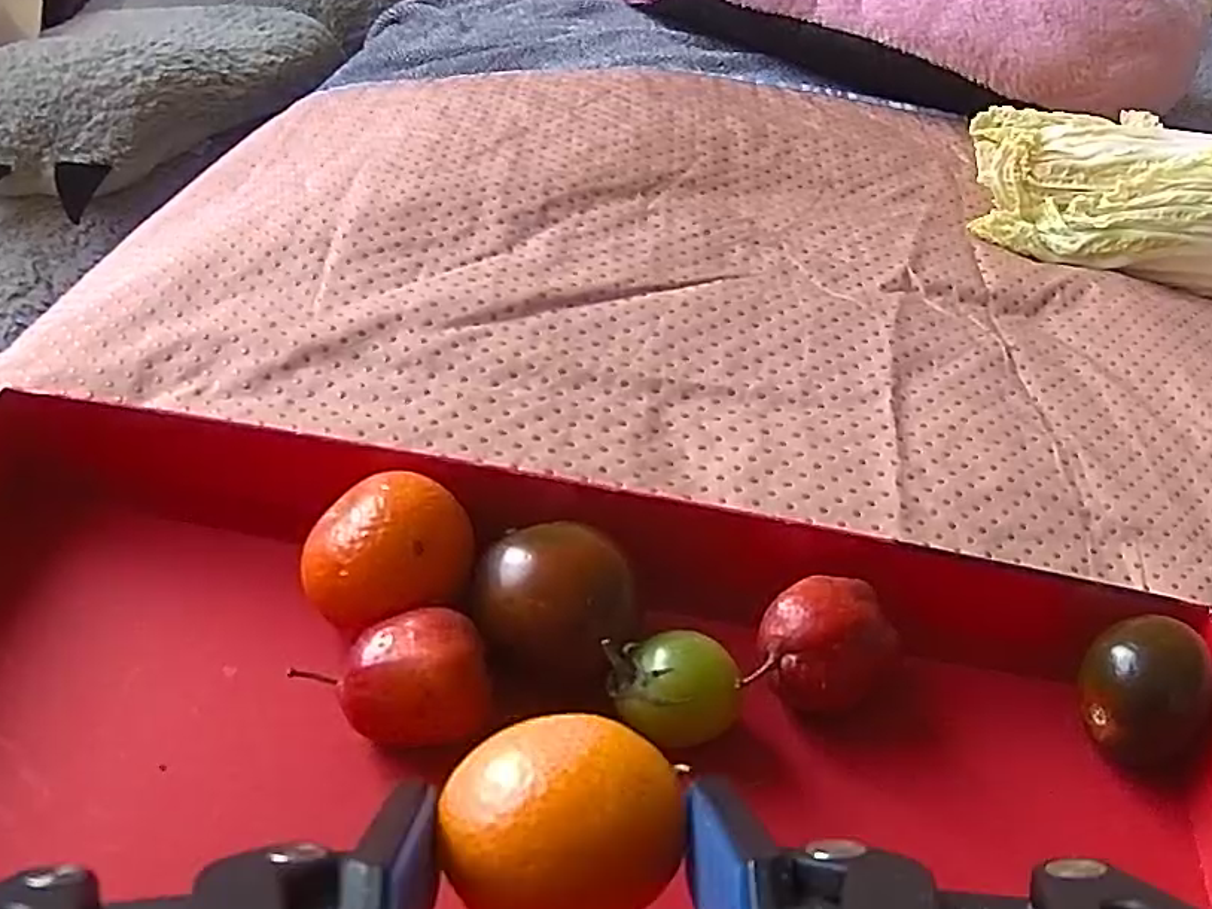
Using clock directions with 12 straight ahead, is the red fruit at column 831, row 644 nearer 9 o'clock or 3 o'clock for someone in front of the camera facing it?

9 o'clock

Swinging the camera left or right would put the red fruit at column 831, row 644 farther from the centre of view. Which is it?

left

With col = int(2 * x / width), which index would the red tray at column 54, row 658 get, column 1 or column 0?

column 0

